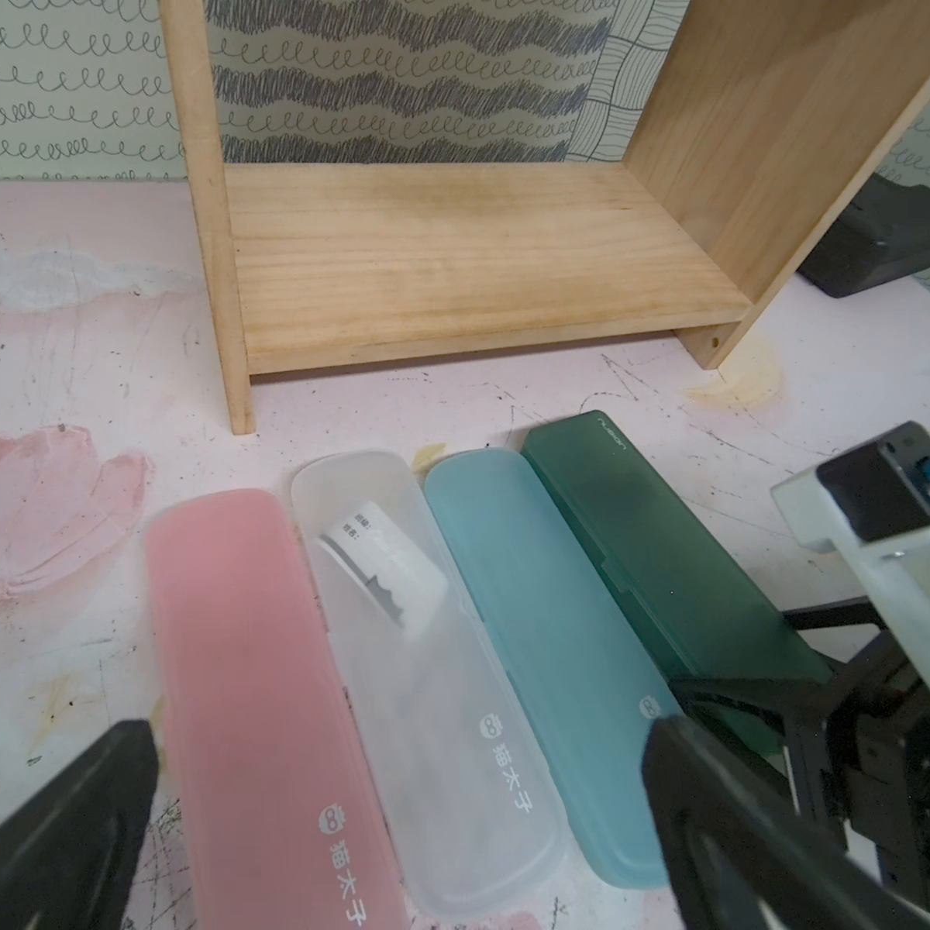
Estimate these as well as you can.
hand lateral shift for the dark green case @ <712, 631> (centimeters) = 16.5 to the right
TCP vertical move in camera frame for the pink case @ <283, 821> = down
side offset the light blue case @ <583, 673> (centimeters) = 9.2 to the right
viewer distance to the light blue case @ <583, 673> (centimeters) = 26.2
